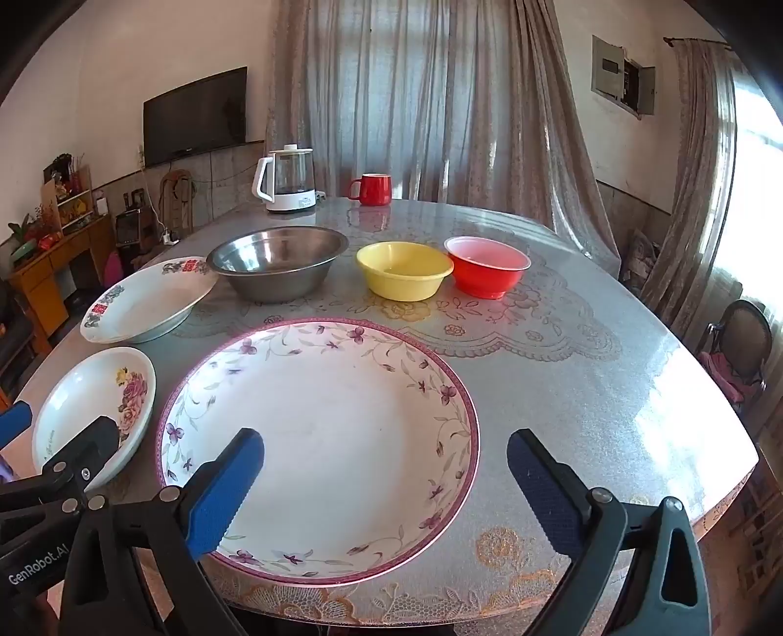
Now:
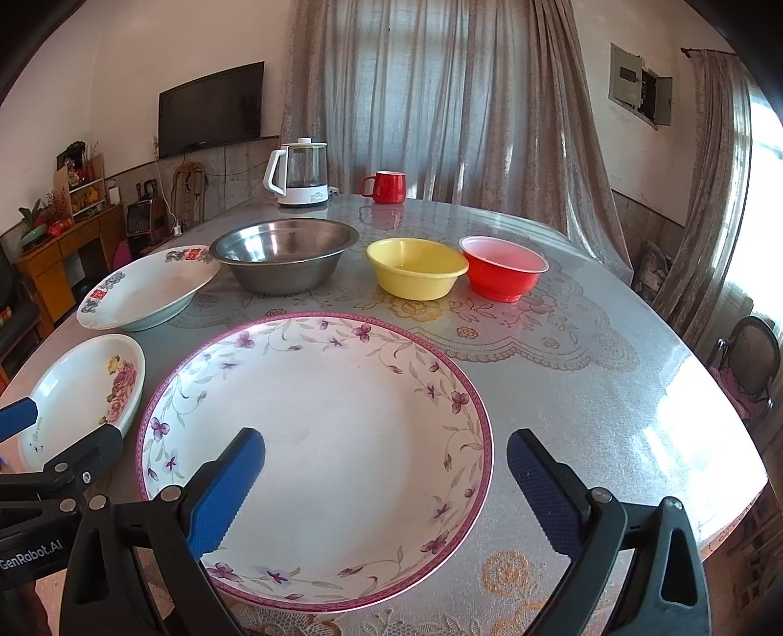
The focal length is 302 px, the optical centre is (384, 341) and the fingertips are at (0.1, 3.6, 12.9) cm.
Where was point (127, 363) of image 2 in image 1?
[136, 374]
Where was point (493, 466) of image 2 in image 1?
[480, 450]
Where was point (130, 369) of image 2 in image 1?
[139, 380]
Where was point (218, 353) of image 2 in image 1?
[224, 360]
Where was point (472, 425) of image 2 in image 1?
[460, 415]
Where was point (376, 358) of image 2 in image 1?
[370, 358]
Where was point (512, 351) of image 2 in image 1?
[497, 345]
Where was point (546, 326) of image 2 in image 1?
[530, 320]
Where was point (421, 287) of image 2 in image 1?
[409, 289]
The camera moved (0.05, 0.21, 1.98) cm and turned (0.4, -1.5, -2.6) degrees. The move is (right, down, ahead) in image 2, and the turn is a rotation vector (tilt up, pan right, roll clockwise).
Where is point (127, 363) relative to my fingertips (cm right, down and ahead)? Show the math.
Match in image 1: (136, 374)
Lens distortion: too large to triangulate
Depth ≈ 18.4 cm
Right of the camera ≈ -21.6 cm
Down from the camera ≈ 1.8 cm
From the fingertips = (right, down, depth) − fingertips = (-21.6, 1.8, 18.4) − (0.1, 3.6, 12.9) = (-21.7, -1.8, 5.5) cm
Between the fingers? no
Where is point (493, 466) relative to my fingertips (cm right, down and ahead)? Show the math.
Match in image 1: (480, 450)
Lens distortion: too large to triangulate
Depth ≈ 16.8 cm
Right of the camera ≈ 6.8 cm
Down from the camera ≈ 7.8 cm
From the fingertips = (right, down, depth) − fingertips = (6.8, 7.8, 16.8) − (0.1, 3.6, 12.9) = (6.7, 4.2, 3.9) cm
Between the fingers? no
